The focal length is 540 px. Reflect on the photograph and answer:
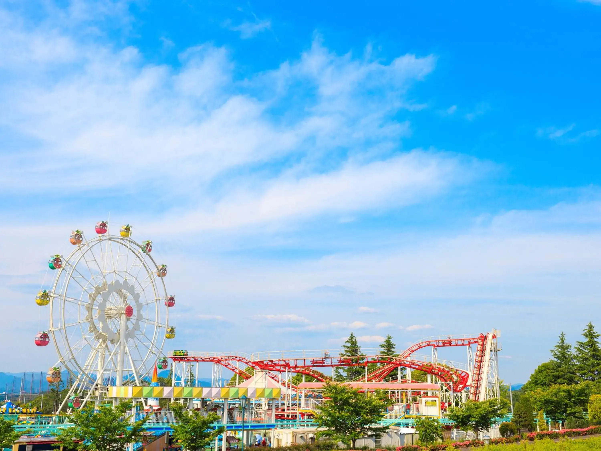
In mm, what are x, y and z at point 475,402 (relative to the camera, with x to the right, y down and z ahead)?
(11560, 11745, 35844)

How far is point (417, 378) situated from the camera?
7169cm

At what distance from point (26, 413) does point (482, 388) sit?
3531 cm

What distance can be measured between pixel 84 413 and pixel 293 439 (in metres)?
14.1

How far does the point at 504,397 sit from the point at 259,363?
23696mm

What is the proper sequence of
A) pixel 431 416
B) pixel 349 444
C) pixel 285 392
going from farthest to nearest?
1. pixel 285 392
2. pixel 431 416
3. pixel 349 444

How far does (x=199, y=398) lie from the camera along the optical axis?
123ft

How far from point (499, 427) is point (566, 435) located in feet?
15.5

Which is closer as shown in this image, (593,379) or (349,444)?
(349,444)

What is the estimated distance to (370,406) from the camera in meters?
31.3

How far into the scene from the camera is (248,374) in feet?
186

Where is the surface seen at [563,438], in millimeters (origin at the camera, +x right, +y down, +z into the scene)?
(13415, 10868, 27641)

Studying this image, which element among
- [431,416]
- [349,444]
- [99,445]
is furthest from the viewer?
[431,416]

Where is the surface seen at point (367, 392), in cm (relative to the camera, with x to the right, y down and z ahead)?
(441, 1103, 3575)

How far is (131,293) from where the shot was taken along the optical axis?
48.1 meters

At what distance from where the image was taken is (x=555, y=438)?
1436 inches

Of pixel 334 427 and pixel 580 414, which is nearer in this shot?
pixel 334 427

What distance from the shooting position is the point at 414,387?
4641 cm

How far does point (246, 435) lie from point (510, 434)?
63.9ft

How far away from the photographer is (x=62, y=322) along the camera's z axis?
39375 millimetres

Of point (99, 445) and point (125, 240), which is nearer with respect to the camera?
point (99, 445)

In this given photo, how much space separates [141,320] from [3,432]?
2426cm

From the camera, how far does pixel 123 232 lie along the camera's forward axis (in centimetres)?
4766
